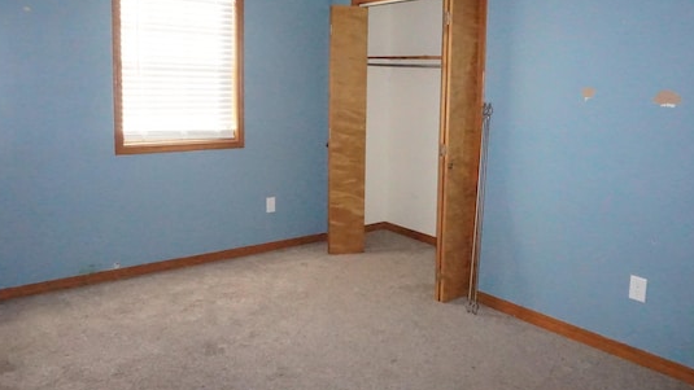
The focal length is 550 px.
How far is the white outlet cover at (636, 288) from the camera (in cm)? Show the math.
Edges: (638, 275), (638, 302)
True span ≈ 13.8 cm
Span in pixels = 302 − 275 = 27 px
Depth = focal length × true span / span in pixels = 550 × 13.8 / 27 = 281.1 cm
